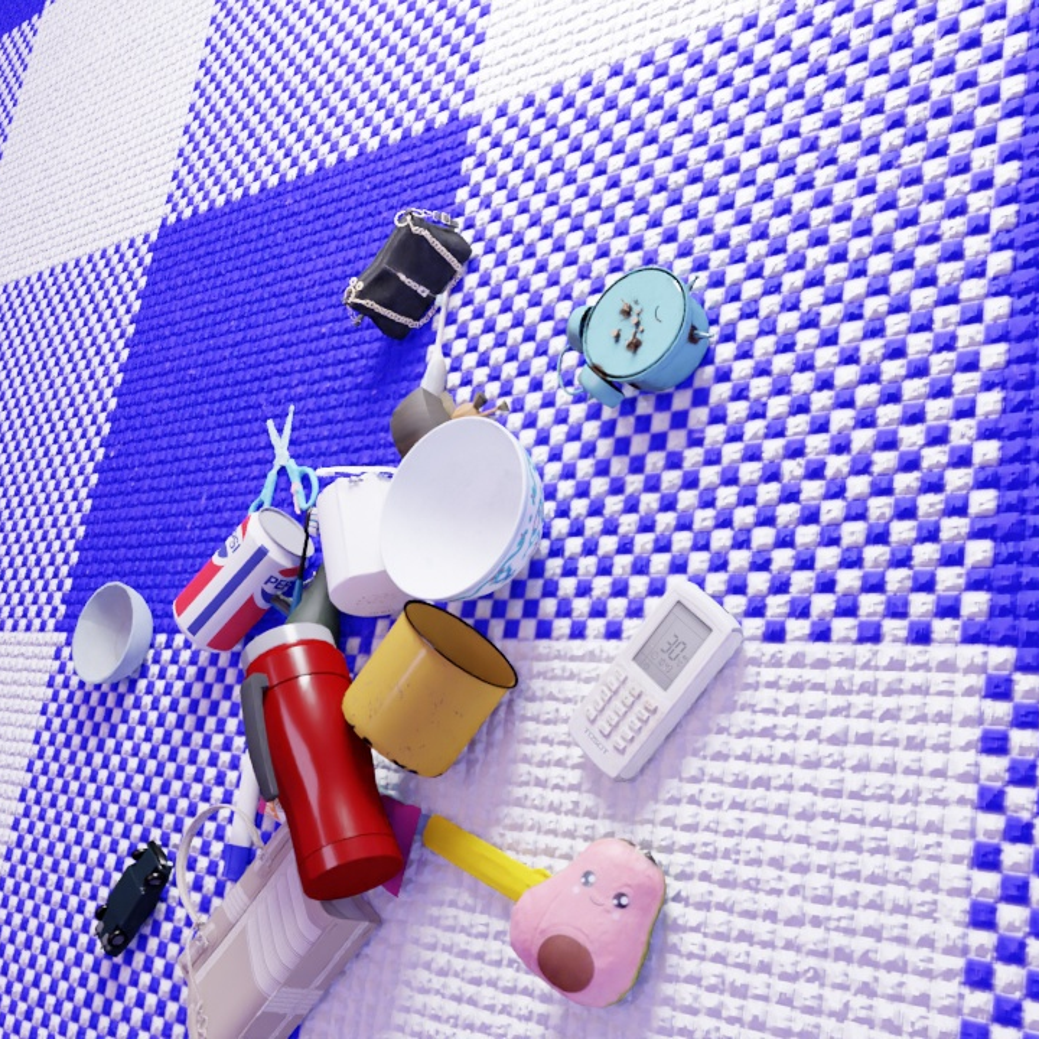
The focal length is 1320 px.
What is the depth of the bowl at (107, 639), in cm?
134.9
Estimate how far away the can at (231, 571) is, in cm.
120.5
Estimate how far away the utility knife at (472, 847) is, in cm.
97.0
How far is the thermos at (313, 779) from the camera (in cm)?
100.4
